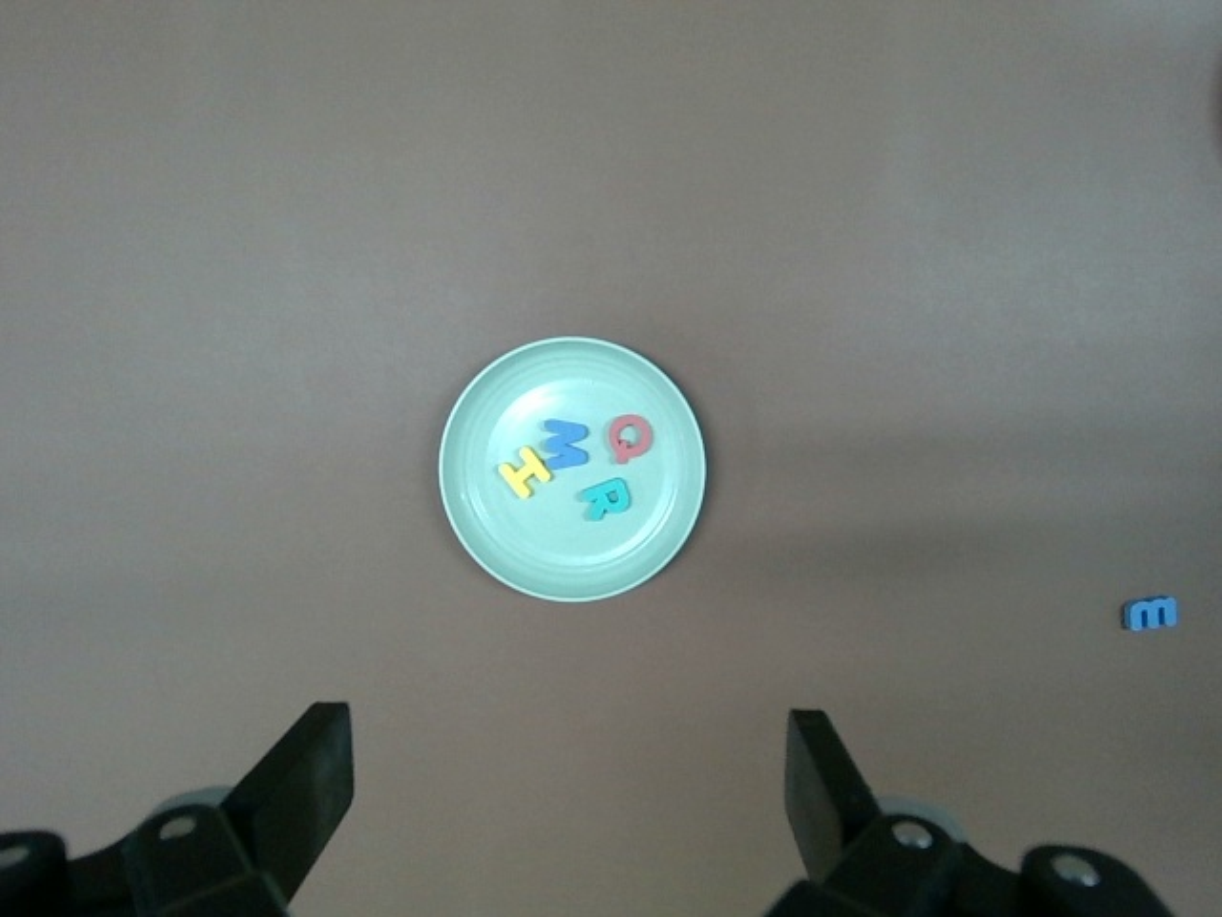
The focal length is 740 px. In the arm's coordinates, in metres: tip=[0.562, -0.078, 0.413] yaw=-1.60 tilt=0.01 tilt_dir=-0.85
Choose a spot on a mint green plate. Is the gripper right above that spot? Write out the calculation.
Mint green plate: pixel (600, 526)
Spot straight below the gripper: (601, 504)
Gap right in the picture ≈ -0.001 m
Gap up in the picture ≈ -0.018 m
Picture right, in the arm's axes = (cos(yaw), sin(yaw)) = (cos(-1.60), sin(-1.60)) = (-0.029, -1.000)
Picture up, in the arm's axes = (-sin(yaw), cos(yaw)) = (1.000, -0.029)
Move = gap right × picture right + gap up × picture up = -0.001 × (-0.029, -1.000) + (-0.018) × (1.000, -0.029) = (-0.018, 0.002) m
Goal = tip + move = (0.562, -0.078) + (-0.018, 0.002) = (0.544, -0.076) m
Length of the move = √((-0.018)² + 0.002²) = 0.018 m
Lined up (within 0.02 m)? 0.018 < 0.02, so yes
